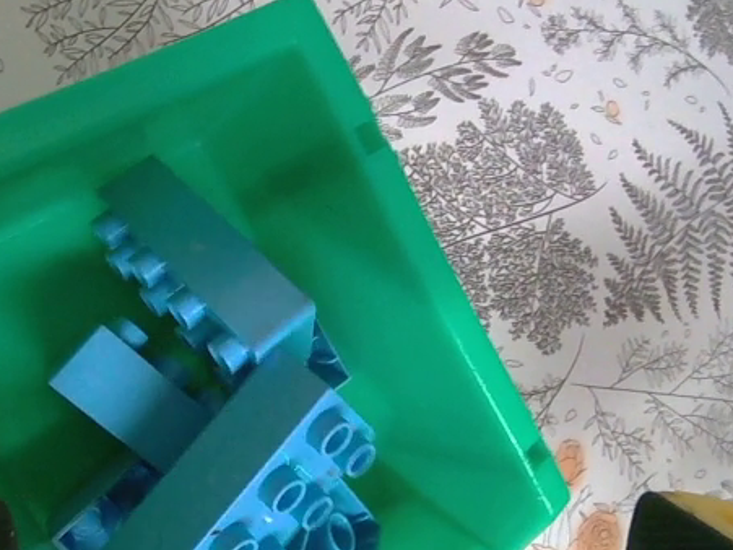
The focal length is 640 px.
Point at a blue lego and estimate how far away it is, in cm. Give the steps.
Location: (229, 301)
Edge pixels: (167, 313), (240, 235)
Size in the image = √((240 - 167)² + (313 - 235)²) = 107 px
Actual size ≈ 2.7 cm
Depth = focal length · actual size / size in the image = 640 · 2.7 / 107 = 16.1 cm
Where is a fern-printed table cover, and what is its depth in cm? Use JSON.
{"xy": [590, 77], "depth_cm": 28.6}
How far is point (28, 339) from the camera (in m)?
0.179
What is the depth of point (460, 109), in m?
0.253
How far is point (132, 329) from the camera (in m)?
0.161
